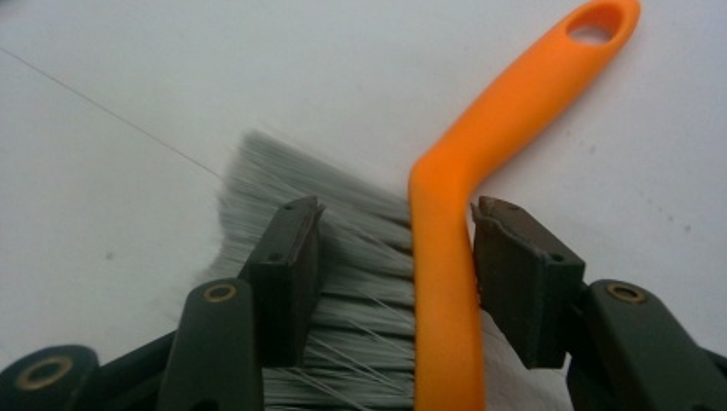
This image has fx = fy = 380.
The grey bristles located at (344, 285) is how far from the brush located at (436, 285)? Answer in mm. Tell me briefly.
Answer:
Just about 25 mm.
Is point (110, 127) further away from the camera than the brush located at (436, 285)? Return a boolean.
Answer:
True
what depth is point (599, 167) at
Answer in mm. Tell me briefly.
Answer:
It's about 126 mm away.
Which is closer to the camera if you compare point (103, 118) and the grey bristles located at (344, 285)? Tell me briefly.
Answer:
The grey bristles located at (344, 285) is the nearer one.
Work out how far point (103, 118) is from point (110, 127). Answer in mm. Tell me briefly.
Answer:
I'd say 8 mm.
